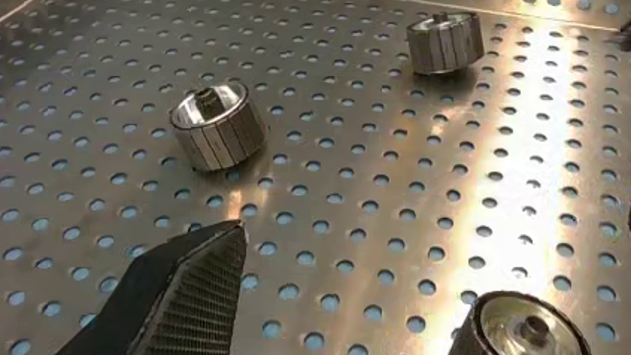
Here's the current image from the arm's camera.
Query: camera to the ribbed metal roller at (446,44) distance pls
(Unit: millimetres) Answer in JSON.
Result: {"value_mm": 280}
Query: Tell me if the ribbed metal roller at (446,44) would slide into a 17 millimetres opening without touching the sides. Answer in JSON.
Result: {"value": false}
